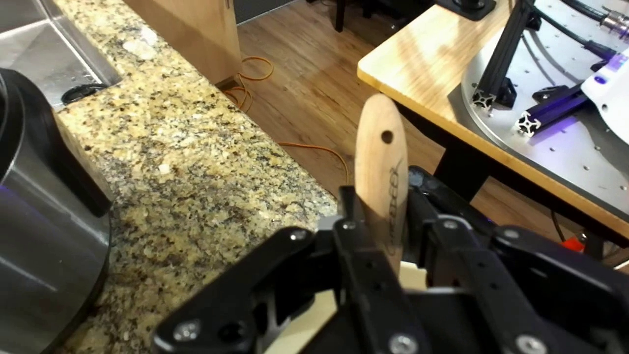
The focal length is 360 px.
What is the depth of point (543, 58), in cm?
52.6
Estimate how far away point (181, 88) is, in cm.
52.1
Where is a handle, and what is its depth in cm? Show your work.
Pixel: (381, 171)
Opposite edges: (355, 183), (408, 183)
Apparent span = 408 - 355 = 53 px
True span ≈ 2.2 cm
Distance = focal length × true span / apparent span = 360 × 2.2 / 53 = 14.9 cm
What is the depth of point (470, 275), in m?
0.093
